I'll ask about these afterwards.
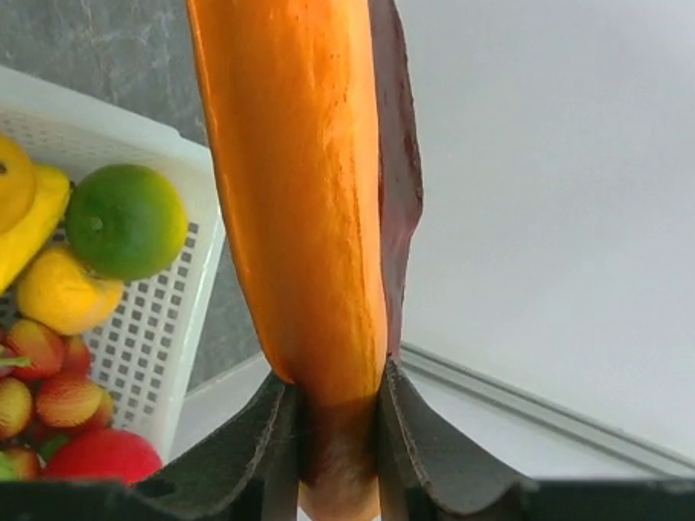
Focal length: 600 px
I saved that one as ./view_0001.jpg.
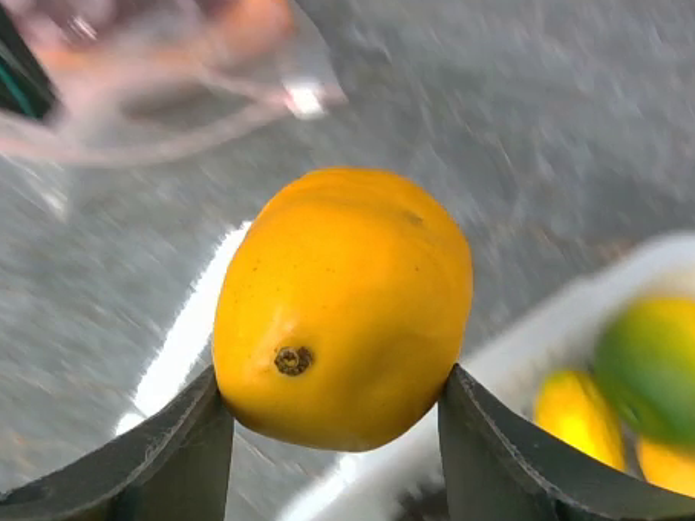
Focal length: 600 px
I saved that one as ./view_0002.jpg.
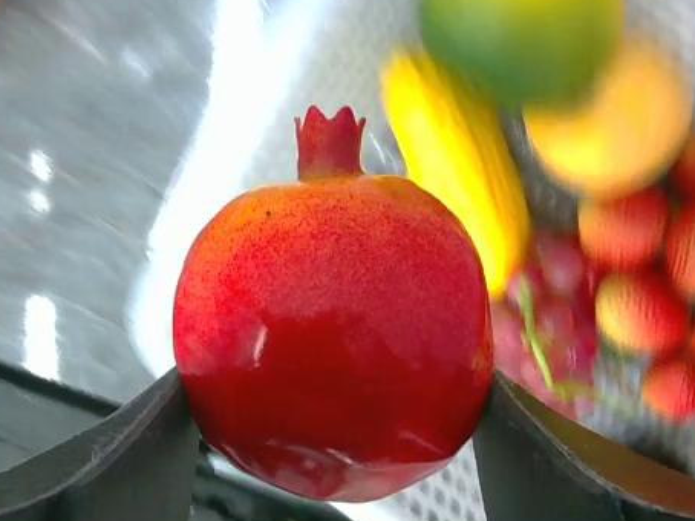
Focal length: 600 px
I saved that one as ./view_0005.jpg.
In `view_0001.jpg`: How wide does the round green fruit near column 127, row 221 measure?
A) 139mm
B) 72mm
B)
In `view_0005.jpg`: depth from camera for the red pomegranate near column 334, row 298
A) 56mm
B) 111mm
B)
